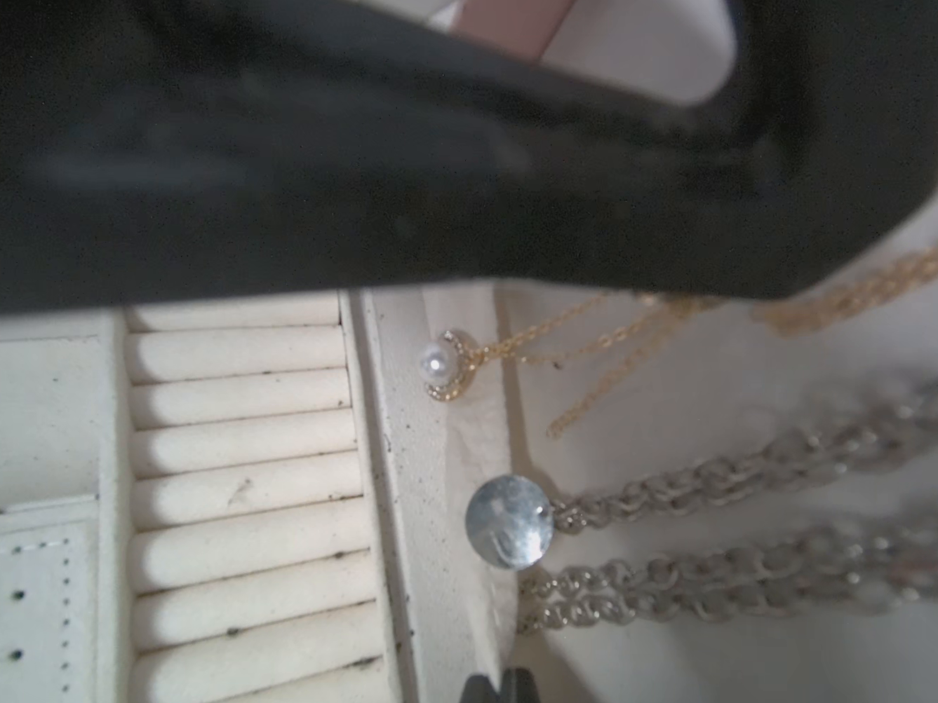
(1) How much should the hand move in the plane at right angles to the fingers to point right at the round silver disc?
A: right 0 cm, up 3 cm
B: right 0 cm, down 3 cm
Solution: A
